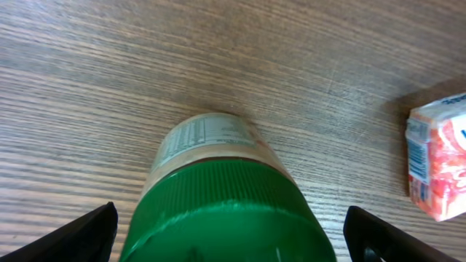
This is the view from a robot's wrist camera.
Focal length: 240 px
The up/down offset of the green-lidded jar at <222, 211> from the tool axis, in the gripper's frame, is 2.8 centimetres up.
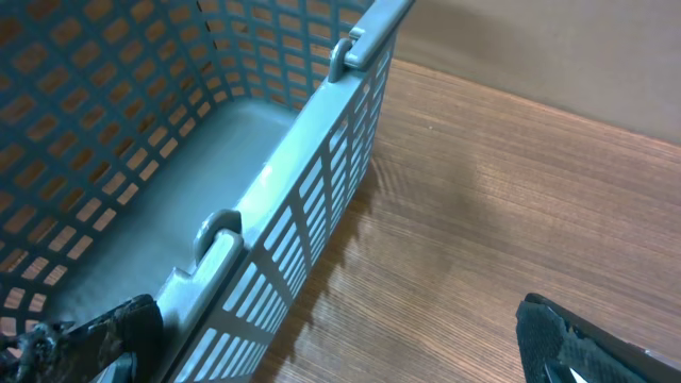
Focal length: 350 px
The up/down offset of the basket at <251, 76> from the tool axis, in the gripper's frame, is 1.0 centimetres up.
